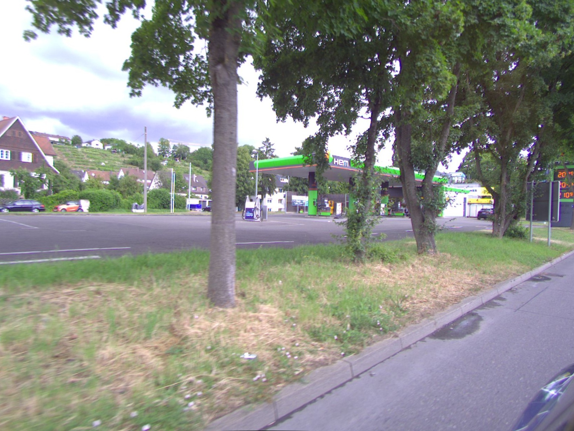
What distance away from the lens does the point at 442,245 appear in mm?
10924

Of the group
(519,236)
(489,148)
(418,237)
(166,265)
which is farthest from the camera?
(489,148)

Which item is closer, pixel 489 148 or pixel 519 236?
pixel 519 236

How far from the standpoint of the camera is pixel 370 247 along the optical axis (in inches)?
347

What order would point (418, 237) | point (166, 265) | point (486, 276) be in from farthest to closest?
point (418, 237) > point (486, 276) > point (166, 265)

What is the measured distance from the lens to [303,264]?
6604mm

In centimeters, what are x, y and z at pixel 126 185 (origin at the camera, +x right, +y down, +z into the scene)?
(-2957, -536, 6378)

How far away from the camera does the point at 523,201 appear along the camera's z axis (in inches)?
613

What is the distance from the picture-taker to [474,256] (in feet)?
31.4

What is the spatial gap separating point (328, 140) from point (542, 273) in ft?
21.0

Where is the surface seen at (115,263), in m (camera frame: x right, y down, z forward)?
(-2.54, 0.69, 5.13)

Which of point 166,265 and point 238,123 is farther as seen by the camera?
point 166,265

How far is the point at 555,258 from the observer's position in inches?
456

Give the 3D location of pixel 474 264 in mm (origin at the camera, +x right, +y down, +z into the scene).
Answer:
(4413, 1114, 8722)

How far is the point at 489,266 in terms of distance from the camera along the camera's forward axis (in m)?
8.64

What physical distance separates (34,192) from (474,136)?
141ft

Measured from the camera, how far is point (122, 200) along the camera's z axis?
50.7 m

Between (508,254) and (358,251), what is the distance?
5.44 metres

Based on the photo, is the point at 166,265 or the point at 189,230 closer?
the point at 166,265

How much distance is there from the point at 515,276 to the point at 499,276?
58 centimetres

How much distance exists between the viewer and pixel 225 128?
409 centimetres

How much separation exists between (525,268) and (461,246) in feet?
6.73

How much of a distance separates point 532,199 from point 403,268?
466 inches
